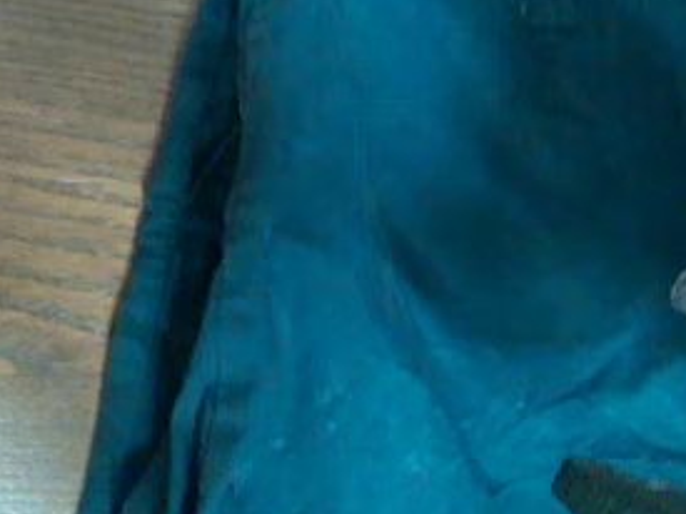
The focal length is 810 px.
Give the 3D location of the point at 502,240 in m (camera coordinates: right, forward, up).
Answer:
(0.060, 0.331, 0.006)

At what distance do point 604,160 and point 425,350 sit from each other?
11.3 centimetres

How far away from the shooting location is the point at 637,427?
34.6 cm

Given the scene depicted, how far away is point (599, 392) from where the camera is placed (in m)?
0.338

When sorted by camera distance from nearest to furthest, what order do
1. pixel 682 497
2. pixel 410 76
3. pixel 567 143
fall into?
1. pixel 682 497
2. pixel 410 76
3. pixel 567 143

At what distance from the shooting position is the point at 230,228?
28.0cm

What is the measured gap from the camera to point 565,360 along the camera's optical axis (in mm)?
332

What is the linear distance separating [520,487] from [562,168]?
128mm

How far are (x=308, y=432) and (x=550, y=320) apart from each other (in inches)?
4.40

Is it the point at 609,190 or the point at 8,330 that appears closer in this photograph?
the point at 8,330

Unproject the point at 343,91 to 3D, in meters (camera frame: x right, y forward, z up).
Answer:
(-0.002, 0.306, 0.060)

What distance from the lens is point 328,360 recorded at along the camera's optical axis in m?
0.285

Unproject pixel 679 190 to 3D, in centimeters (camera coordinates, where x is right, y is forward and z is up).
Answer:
(13.5, 36.4, 2.6)

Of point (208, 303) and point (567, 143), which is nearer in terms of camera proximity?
point (208, 303)

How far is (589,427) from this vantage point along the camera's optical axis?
0.338 metres

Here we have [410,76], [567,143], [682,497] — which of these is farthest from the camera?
[567,143]

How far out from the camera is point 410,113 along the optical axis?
0.321 metres

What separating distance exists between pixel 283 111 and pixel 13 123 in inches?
3.74

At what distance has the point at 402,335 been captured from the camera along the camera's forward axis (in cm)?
30.4

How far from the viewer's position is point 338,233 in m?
0.296

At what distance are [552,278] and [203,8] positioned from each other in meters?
0.171

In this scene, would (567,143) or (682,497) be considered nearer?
(682,497)

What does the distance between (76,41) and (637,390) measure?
0.839 ft
